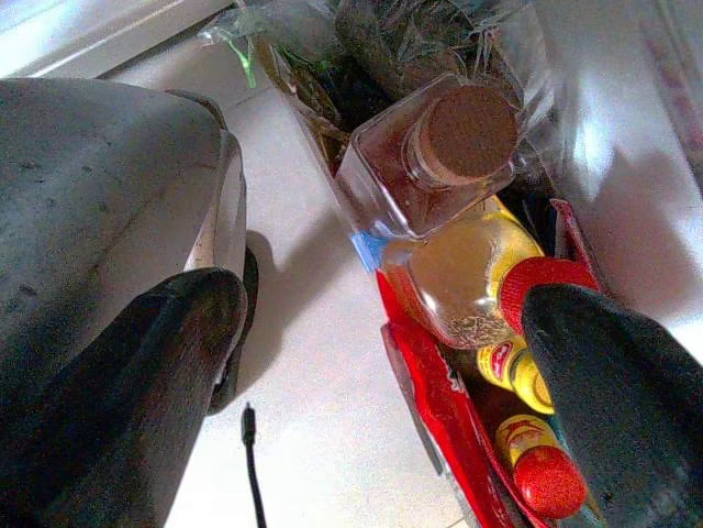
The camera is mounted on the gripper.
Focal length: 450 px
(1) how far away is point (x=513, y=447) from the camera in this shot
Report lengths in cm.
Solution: 28.5 cm
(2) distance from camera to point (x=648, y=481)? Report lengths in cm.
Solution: 6.3 cm
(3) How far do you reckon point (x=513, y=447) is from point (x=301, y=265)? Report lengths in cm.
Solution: 40.8 cm
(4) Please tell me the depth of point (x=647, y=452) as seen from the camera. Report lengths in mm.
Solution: 63 mm
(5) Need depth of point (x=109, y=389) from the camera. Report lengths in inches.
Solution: 2.4 in
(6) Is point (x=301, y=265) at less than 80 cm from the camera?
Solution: Yep
